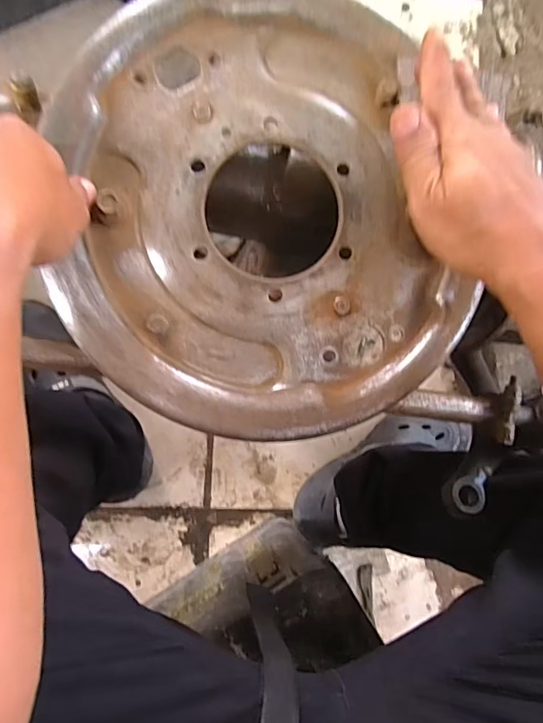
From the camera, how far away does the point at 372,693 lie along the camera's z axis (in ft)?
1.040

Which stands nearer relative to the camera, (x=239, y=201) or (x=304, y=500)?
(x=239, y=201)

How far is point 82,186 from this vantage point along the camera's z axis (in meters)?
0.295

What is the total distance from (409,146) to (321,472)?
0.474 meters

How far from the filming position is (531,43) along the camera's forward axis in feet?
2.637

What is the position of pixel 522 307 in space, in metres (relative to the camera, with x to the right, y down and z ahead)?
(0.135, -0.029, 0.265)

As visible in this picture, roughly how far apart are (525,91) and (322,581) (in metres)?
0.791

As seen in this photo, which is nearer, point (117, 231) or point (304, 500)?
point (117, 231)

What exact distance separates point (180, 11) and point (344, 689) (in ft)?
1.512

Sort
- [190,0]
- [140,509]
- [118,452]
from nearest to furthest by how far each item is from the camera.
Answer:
[190,0] → [118,452] → [140,509]

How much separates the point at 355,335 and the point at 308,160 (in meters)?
0.125

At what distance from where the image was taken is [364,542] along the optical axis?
564 mm

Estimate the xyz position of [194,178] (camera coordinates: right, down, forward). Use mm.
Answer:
(-51, -122, 324)

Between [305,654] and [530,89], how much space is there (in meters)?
0.867

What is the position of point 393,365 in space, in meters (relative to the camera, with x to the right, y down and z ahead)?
(0.084, 0.003, 0.337)

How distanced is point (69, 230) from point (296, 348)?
0.161m

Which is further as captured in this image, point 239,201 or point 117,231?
point 239,201

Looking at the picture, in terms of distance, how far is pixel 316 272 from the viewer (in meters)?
0.335

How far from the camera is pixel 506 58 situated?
791 millimetres

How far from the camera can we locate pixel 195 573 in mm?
635

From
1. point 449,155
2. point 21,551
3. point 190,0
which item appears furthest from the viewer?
point 190,0

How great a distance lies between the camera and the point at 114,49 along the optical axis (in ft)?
1.009

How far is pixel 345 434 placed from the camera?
705 mm
